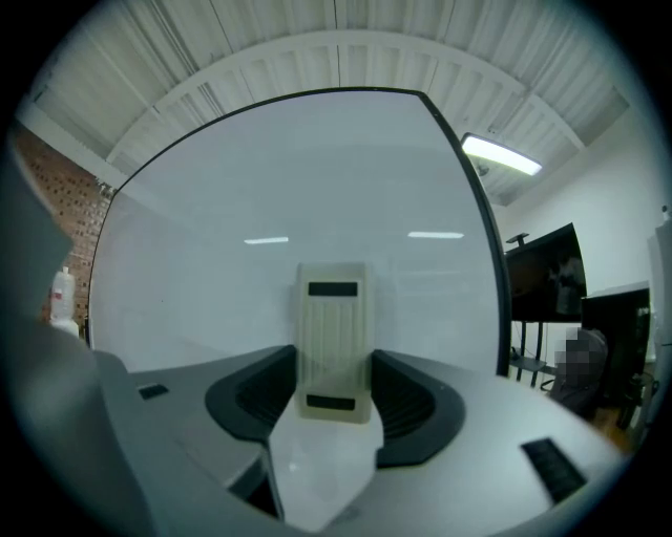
> Point (250, 357) — depth?
(a) 7 inches
(b) 2 inches
(c) 4 inches
(d) 3 inches
(d) 3 inches
> The eraser at (333, 340) — depth?
(a) 4 inches
(b) 6 inches
(c) 2 inches
(a) 4 inches
> Point (264, 223) — depth?
(a) 2 inches
(b) 4 inches
(c) 7 inches
(c) 7 inches
> Point (406, 217) — depth?
(a) 6 inches
(b) 12 inches
(a) 6 inches
> Point (420, 178) — depth?
(a) 1 inch
(b) 3 inches
(c) 6 inches
(c) 6 inches
> The board at (261, 210) — depth?
(a) 5 inches
(b) 7 inches
(b) 7 inches
